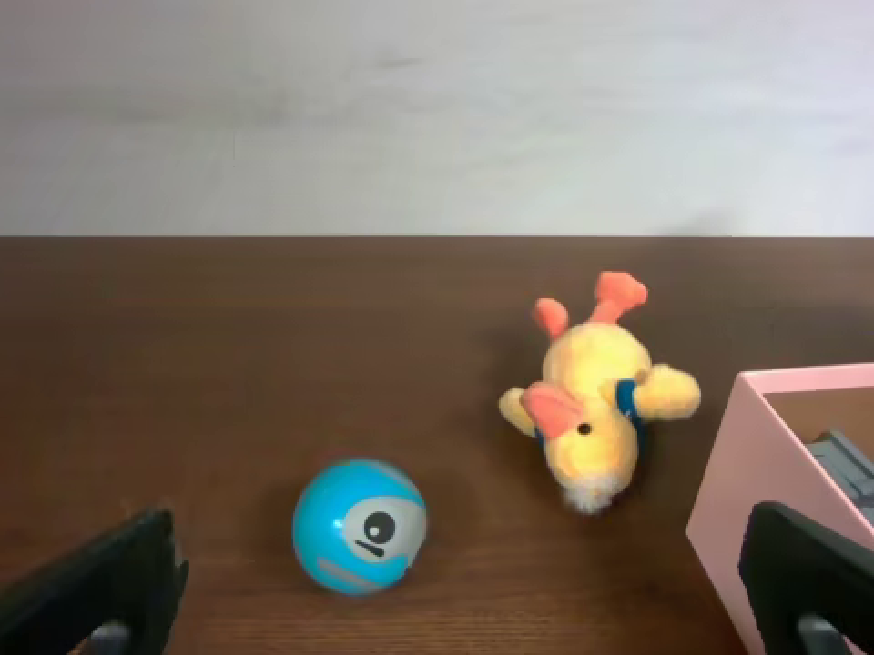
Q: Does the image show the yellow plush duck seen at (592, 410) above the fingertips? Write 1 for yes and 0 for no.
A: 1
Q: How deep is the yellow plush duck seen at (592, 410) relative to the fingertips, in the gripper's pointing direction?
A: 19.2 centimeters
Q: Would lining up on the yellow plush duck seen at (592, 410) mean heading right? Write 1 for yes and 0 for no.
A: 1
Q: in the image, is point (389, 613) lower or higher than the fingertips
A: lower
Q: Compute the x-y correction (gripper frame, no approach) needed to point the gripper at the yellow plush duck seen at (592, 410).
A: right 6.6 centimeters, down 10.4 centimeters
